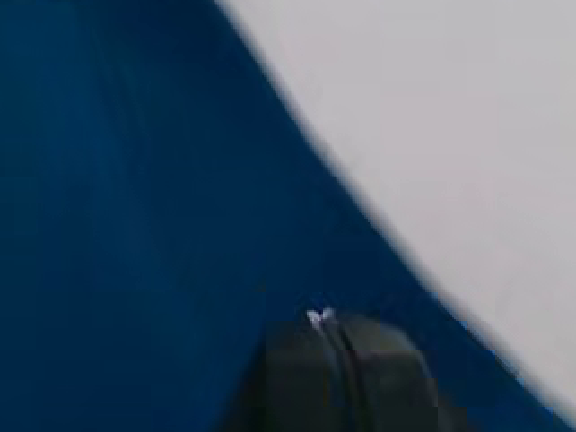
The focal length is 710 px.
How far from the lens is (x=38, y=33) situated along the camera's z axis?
0.156 metres

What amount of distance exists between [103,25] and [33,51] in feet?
0.055

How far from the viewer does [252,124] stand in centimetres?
14.2

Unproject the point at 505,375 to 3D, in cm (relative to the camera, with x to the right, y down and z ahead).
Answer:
(3.5, 2.6, 11.3)

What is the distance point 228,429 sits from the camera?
6.8 cm

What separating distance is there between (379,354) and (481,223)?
0.066 m

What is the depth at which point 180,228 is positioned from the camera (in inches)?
4.91

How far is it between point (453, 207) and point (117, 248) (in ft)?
0.207

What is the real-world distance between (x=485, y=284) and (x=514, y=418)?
2.5 cm

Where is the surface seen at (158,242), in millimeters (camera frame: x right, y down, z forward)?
(-23, 5, 122)

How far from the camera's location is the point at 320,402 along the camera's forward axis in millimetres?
67

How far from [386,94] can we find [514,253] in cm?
4.5

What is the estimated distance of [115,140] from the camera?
13.7 cm

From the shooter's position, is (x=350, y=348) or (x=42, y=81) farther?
(x=42, y=81)

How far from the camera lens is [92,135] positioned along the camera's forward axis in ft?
0.453

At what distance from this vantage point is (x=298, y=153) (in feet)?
0.452

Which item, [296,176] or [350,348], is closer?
[350,348]

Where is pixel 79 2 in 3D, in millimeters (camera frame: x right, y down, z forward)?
(-48, -49, 164)

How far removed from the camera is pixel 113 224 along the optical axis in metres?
0.125

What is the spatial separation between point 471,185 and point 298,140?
0.035m
